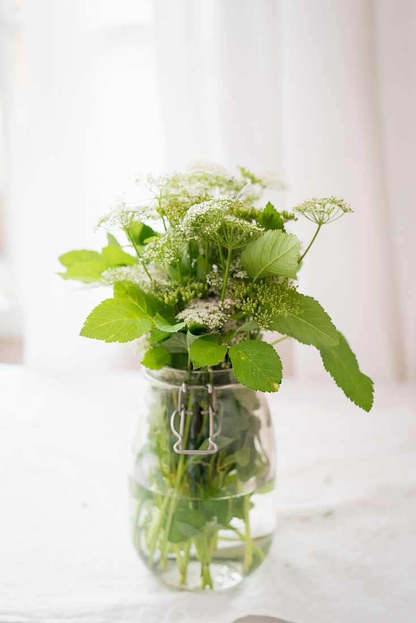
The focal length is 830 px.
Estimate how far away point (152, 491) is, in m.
0.727
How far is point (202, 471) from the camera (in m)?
0.700
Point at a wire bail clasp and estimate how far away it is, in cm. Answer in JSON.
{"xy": [190, 413], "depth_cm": 69.6}
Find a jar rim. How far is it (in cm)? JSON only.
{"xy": [191, 375], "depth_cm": 70.0}
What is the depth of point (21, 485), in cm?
89.6
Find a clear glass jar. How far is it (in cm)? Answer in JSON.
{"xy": [204, 485], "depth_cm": 70.0}
